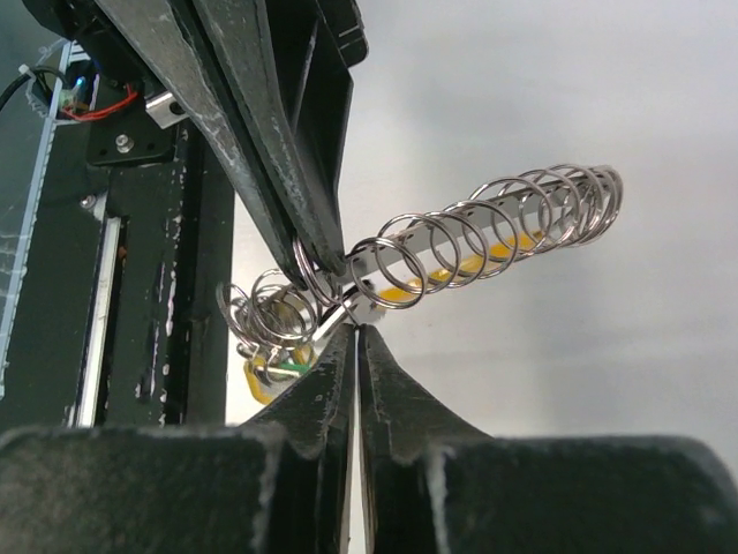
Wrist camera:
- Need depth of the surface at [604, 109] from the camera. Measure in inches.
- 14.3 in
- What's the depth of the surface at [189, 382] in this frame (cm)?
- 33.4 cm
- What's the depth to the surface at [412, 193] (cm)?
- 35.7 cm
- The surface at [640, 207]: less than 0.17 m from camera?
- No
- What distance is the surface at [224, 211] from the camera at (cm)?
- 37.4 cm
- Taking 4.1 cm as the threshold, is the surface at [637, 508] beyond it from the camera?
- No
